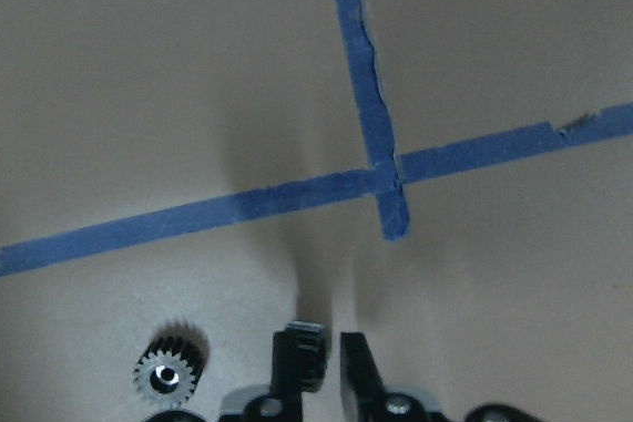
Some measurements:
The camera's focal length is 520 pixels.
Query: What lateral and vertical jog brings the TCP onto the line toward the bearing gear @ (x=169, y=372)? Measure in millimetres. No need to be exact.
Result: Needs 50 mm left and 10 mm down to point at the bearing gear @ (x=169, y=372).
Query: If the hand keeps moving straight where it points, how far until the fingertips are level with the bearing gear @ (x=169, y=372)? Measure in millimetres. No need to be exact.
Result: 15 mm ahead.
